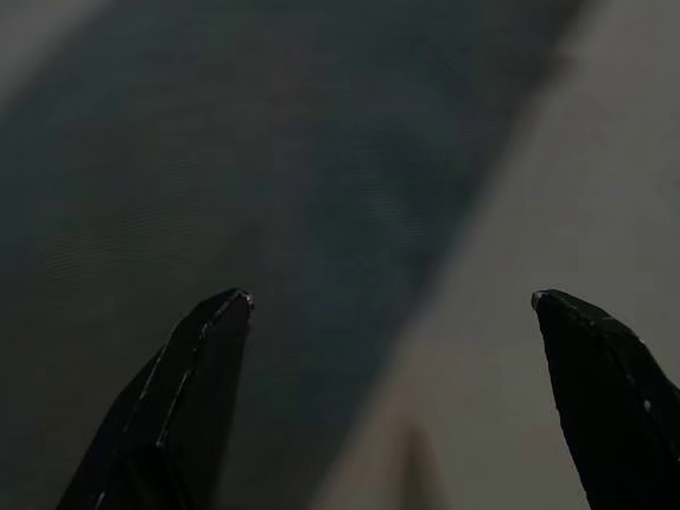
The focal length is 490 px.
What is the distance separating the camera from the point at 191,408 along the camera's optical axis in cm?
7.5

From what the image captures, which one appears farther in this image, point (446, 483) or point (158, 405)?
point (446, 483)

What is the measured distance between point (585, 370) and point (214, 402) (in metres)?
0.07

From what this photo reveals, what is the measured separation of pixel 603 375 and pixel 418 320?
10.8 cm

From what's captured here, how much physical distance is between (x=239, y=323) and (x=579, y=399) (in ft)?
0.22

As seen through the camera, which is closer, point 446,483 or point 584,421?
point 584,421

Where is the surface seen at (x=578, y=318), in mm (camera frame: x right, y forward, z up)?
(45, 90, -12)

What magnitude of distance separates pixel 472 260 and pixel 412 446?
7.9 cm

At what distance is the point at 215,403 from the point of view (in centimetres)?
8.6

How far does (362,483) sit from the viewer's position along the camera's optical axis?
0.584ft

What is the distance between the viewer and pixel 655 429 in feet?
0.22

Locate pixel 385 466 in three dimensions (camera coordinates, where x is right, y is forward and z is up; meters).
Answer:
(0.017, 0.181, -0.079)

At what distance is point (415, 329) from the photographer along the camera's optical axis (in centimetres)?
18.6

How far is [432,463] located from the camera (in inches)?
7.13

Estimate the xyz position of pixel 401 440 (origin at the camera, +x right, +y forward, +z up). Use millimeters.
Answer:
(24, 185, -71)

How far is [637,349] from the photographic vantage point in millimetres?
79

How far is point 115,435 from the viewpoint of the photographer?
0.07 metres

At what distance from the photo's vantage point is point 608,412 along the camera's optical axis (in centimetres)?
7.8

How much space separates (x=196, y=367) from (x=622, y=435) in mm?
68

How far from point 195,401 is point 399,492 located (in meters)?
0.13
